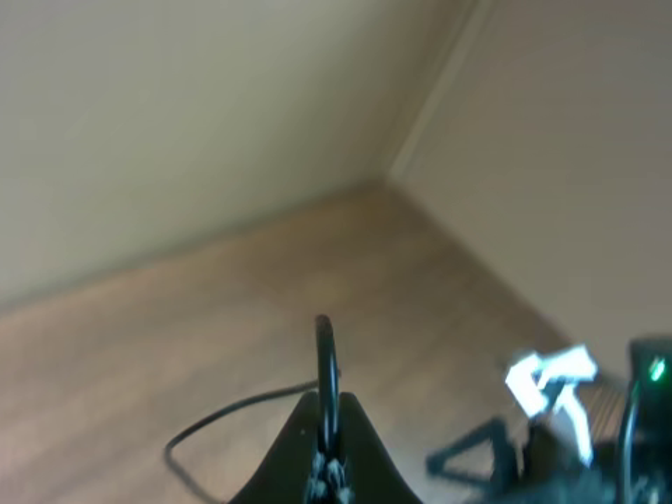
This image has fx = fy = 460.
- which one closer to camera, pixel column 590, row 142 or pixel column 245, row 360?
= pixel column 245, row 360
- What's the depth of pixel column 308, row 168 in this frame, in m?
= 0.788
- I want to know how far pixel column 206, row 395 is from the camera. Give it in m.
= 0.555
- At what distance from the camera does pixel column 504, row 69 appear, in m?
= 0.762
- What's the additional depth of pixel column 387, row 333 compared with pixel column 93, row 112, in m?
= 0.262
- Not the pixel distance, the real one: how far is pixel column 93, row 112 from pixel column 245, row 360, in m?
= 0.346
